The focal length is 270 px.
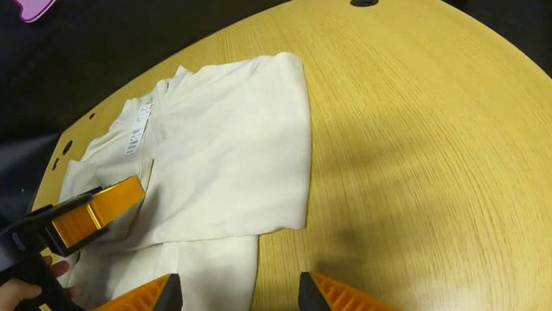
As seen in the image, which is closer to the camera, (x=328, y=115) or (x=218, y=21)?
(x=328, y=115)

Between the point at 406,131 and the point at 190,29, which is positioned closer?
the point at 406,131

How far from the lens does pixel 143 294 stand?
103 mm

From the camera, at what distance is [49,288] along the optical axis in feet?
0.46

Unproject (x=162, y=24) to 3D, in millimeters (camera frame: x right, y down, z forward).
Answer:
(-232, -333, 468)

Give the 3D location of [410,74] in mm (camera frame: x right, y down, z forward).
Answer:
(157, -105, 260)

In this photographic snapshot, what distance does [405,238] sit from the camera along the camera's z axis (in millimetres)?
174

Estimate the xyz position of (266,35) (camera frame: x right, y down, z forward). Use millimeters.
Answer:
(-10, -252, 439)

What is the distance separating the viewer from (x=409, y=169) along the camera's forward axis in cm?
20.4

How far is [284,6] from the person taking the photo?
49.2 cm

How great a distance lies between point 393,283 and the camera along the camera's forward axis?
6.19 inches

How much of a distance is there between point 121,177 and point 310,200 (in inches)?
11.85

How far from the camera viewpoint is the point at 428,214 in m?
0.18

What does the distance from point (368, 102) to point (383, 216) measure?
138 millimetres

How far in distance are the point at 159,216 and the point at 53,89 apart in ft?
1.89

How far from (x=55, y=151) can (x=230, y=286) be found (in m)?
0.84

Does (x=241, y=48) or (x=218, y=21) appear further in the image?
(x=218, y=21)

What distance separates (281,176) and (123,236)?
0.711ft

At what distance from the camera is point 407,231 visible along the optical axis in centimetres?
17.7

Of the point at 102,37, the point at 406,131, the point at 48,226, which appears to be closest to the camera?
the point at 48,226

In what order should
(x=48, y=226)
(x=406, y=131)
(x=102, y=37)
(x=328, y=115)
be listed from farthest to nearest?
(x=102, y=37), (x=328, y=115), (x=406, y=131), (x=48, y=226)

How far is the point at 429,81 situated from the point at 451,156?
4.22 inches

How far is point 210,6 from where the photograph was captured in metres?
0.47
